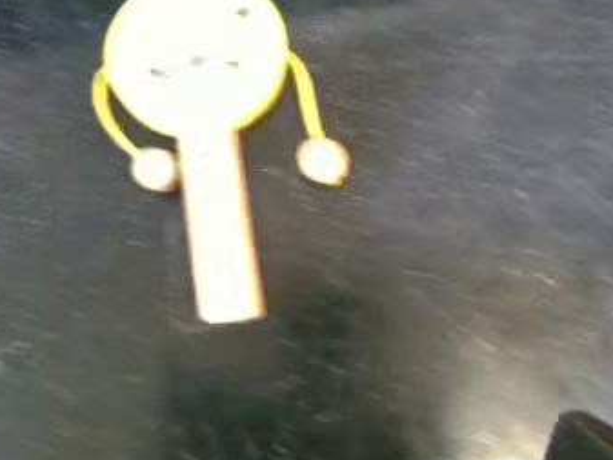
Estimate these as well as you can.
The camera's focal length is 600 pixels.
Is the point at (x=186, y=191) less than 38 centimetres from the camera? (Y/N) Y
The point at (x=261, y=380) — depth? The camera is 15.9 centimetres from the point at (x=261, y=380).
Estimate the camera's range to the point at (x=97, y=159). Approximately 17.0 centimetres.
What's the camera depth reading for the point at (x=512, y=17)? Around 17.7 centimetres.
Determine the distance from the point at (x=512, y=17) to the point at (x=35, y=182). 14.7 centimetres or so.
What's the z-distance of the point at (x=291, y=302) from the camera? Looks like 16.3 centimetres.
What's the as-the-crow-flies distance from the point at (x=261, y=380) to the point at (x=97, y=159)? 7.9 centimetres or so.
